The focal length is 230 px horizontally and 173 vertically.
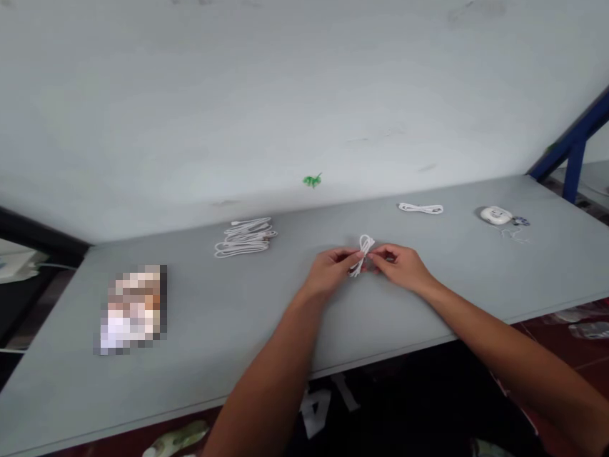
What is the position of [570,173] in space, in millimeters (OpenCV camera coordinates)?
(657, -181, 439)

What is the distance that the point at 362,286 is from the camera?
0.428 meters

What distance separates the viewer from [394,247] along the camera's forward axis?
365mm

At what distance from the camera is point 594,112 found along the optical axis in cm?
34.9

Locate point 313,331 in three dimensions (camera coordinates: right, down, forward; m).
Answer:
(0.015, 0.193, 0.340)

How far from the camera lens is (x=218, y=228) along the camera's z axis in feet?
1.838

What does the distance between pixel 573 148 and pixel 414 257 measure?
0.558 meters

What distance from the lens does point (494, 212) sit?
429 millimetres

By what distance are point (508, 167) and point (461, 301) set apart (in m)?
0.546

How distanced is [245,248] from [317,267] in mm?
190

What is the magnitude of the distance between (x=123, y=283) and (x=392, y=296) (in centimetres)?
48.9

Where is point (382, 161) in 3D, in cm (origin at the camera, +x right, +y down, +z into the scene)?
(20.2, -23.3, 55.9)

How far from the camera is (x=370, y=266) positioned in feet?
1.353

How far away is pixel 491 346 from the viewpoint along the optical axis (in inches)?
10.77

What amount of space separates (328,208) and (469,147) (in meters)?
0.429

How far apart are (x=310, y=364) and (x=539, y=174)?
31.28 inches

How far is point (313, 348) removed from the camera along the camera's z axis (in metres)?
0.339

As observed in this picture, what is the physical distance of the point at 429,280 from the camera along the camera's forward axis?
0.331m
